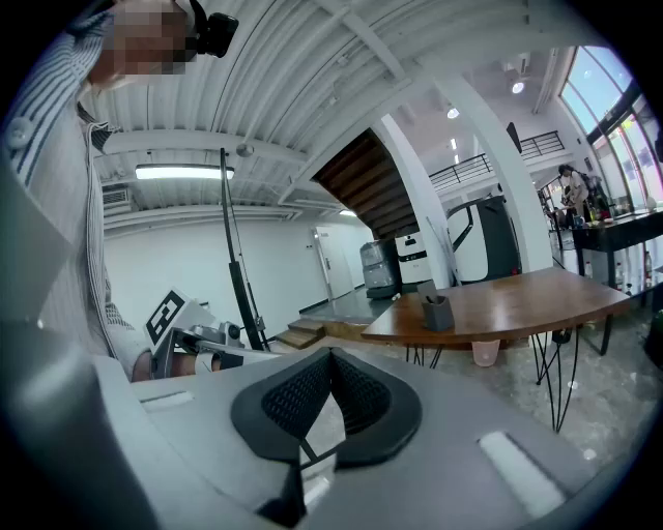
The depth of the point at [205, 180] is 1.8 meters.
The estimated depth of the point at [249, 260] from the camera is 2.8 meters.
The point at [371, 197] has a depth from the camera of 2.8 meters.
The distance of the point at [399, 246] from the point at [249, 260] is about 2.7 meters.
From the lens, the point at [210, 199] is about 2.3 meters away.
